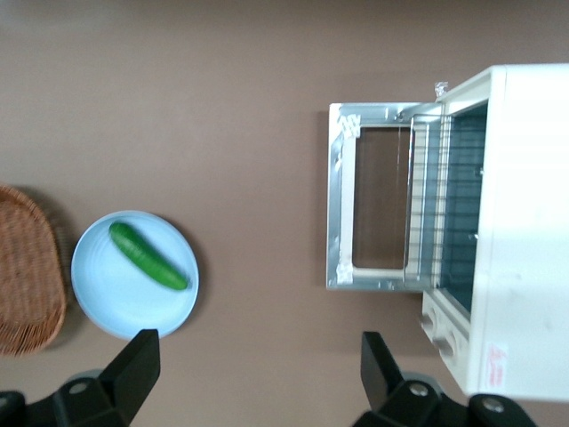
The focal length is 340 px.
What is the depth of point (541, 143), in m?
0.336
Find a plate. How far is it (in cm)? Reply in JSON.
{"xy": [123, 302], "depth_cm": 61.1}
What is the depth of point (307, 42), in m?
0.539
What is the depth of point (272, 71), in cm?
54.8
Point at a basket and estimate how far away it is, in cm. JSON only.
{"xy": [32, 284], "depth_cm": 61.9}
